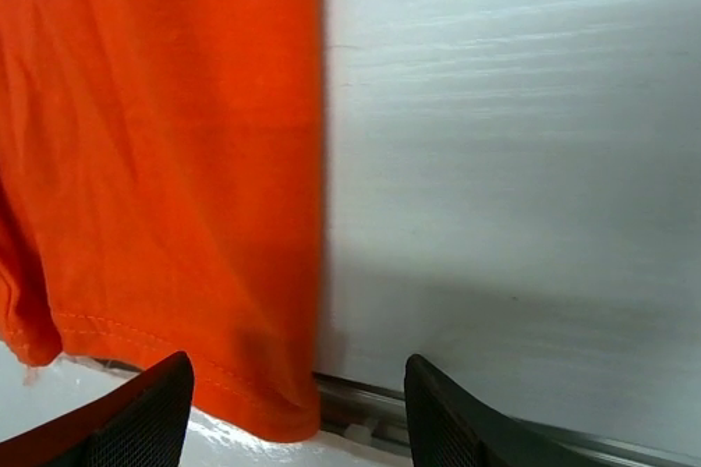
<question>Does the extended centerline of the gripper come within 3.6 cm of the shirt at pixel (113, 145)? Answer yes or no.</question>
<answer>no</answer>
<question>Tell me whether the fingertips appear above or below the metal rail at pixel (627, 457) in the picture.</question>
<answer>above</answer>
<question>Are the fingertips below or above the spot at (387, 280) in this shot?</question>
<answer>below</answer>
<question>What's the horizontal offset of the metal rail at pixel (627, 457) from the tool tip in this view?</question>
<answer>right: 82 mm</answer>
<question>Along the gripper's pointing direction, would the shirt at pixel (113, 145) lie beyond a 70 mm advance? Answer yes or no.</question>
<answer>no</answer>
